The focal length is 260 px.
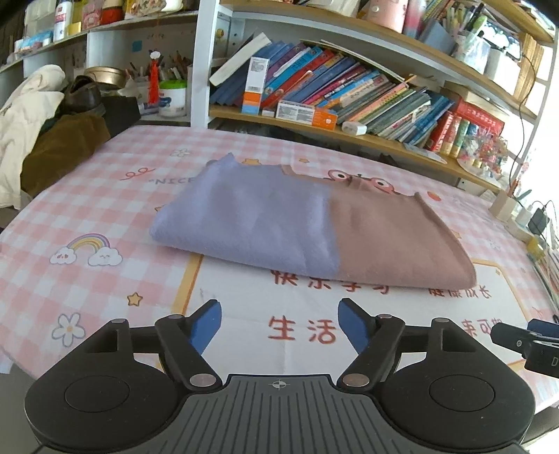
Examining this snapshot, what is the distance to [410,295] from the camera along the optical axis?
27.7 centimetres

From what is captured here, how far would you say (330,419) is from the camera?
0.046m

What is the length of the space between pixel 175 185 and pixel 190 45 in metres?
0.650

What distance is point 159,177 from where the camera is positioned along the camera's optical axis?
0.380m

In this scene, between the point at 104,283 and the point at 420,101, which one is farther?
the point at 420,101

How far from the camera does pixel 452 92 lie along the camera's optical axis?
1.845 ft

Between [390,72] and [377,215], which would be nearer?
[377,215]

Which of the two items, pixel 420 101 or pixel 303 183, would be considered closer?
pixel 303 183

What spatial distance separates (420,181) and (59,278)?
27.80 inches

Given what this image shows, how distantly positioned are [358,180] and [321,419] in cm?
43.5

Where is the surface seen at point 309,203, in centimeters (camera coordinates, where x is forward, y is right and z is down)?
(33.8, 3.8, -5.0)

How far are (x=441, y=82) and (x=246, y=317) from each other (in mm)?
880

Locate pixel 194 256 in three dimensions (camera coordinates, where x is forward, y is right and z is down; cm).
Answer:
(27.1, -9.3, 1.7)

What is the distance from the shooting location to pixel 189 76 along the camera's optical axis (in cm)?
54.5

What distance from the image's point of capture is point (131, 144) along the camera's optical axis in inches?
18.38

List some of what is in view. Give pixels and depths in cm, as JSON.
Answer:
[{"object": "pink checked tablecloth", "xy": [87, 196], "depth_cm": 31.8}, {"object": "shoe", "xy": [83, 96], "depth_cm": 39.0}]

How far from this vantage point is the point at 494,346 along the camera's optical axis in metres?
0.228

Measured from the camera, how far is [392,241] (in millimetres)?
305
